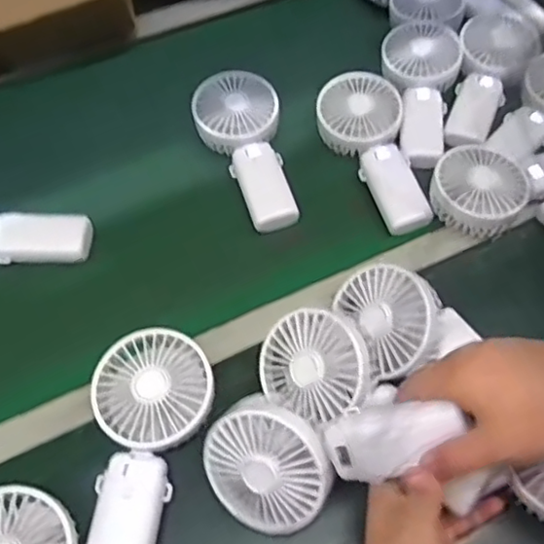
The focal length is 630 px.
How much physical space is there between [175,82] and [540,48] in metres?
0.450

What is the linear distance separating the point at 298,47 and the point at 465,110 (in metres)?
0.270

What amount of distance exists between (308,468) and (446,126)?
0.391m

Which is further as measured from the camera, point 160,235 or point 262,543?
point 160,235

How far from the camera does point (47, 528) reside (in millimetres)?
443

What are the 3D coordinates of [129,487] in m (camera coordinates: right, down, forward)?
(-0.099, 0.151, 0.459)

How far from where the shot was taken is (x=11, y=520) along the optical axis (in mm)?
440

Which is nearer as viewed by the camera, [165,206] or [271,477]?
[271,477]

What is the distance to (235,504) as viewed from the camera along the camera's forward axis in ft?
1.458

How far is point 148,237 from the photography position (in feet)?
2.058

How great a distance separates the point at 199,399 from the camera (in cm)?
47.3

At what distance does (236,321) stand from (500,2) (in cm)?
47.8

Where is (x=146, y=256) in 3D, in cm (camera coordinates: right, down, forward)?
(-12.2, -1.6, 62.4)

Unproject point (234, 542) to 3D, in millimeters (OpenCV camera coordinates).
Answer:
(-26, 194, 464)

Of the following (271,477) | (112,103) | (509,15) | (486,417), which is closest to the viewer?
(486,417)

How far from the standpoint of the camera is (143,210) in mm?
636

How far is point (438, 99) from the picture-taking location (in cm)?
64.2

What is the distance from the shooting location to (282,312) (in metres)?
0.553

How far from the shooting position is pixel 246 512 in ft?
1.449

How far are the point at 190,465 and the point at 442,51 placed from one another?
0.488m

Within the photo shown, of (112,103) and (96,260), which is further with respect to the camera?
(112,103)

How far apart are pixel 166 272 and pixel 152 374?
6.74 inches

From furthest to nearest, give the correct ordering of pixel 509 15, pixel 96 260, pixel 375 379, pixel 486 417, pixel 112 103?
pixel 112 103 → pixel 509 15 → pixel 96 260 → pixel 375 379 → pixel 486 417
